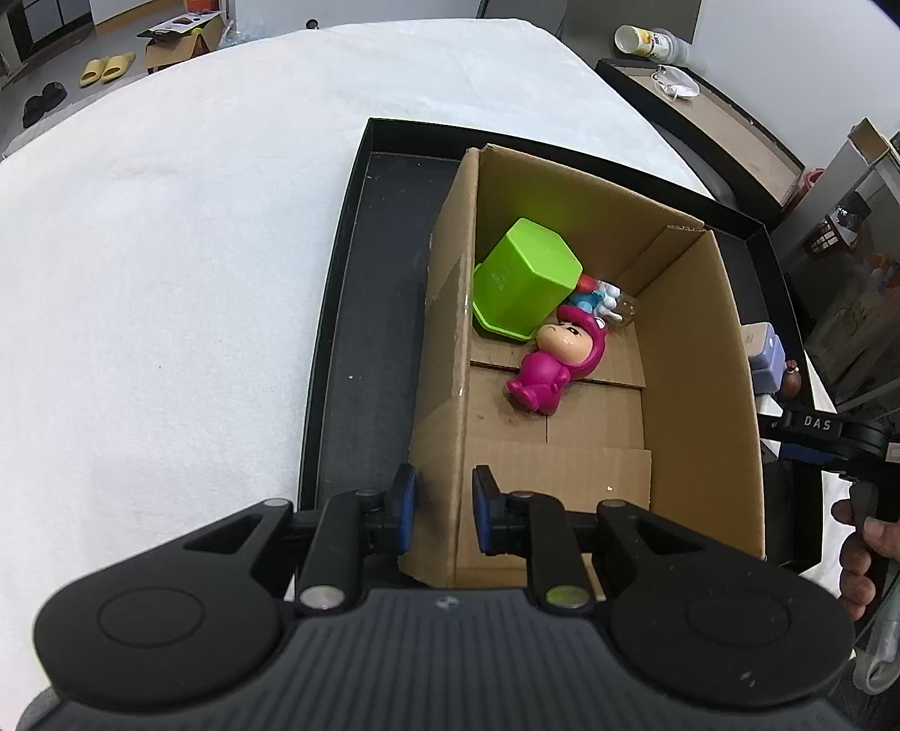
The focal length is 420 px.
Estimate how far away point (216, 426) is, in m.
0.205
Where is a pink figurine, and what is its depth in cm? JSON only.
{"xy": [548, 365], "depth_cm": 21.2}
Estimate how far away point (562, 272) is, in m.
0.205
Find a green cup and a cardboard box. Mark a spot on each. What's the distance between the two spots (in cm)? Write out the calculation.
Green cup: pixel (520, 281), depth ≈ 20.1 cm
Cardboard box: pixel (697, 360), depth ≈ 19.7 cm
Gap across the image ≈ 10.6 cm
Depth gap = 20.1 − 19.7 = 0.4 cm
Distance = √(gap across the image² + depth gap²) = √(10.6² + 0.4²) = 10.6 cm
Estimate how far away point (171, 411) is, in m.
0.203
